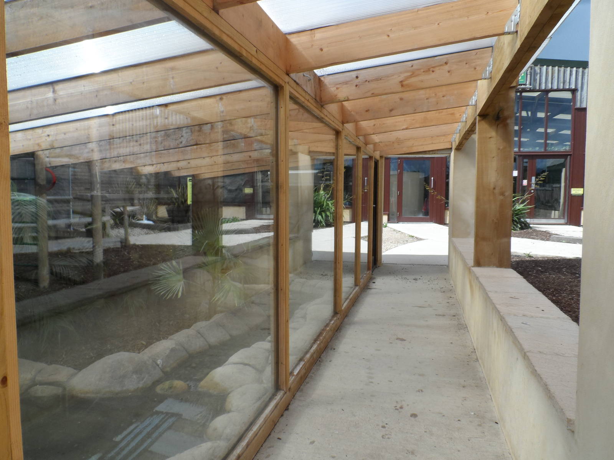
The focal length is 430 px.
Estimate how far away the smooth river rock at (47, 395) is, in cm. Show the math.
Endpoints: (26, 392), (63, 394)
Actual span ≈ 25.6 cm
Apparent span = √((63 − 26)² + (394 − 392)²) = 37 px
Distance from the camera = focal length × actual span / apparent span = 430 × 25.6 / 37 = 297.5 cm
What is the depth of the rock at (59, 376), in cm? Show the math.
Endpoints: (37, 374), (75, 375)
Actual span ≈ 27.4 cm
Apparent span = √((75 − 37)² + (375 − 374)²) = 38 px
Distance from the camera = focal length × actual span / apparent span = 430 × 27.4 / 38 = 310.1 cm
